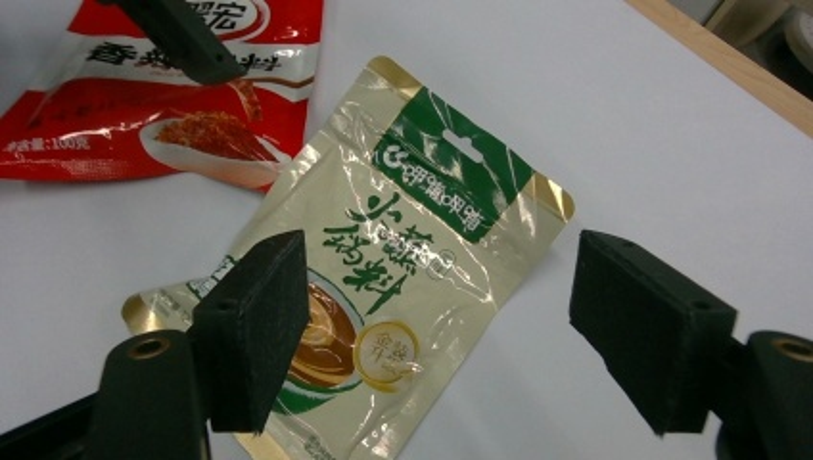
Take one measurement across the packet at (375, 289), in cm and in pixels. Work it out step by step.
Physical span ≈ 12.0 cm
Opposite edges: (274, 186), (453, 368)
Span in the image = √((453 − 274)² + (368 − 186)²) = 255 px
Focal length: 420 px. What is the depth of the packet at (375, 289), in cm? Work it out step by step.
Distance from the camera = focal length × physical span / span in the image = 420 × 12.0 / 255 = 19.8 cm
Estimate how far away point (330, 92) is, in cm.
26.3
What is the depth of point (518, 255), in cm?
20.3
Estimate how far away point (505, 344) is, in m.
0.19
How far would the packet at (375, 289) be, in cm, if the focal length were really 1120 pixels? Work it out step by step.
Distance from the camera = focal length × physical span / span in the image = 1120 × 12.0 / 255 = 52.7 cm
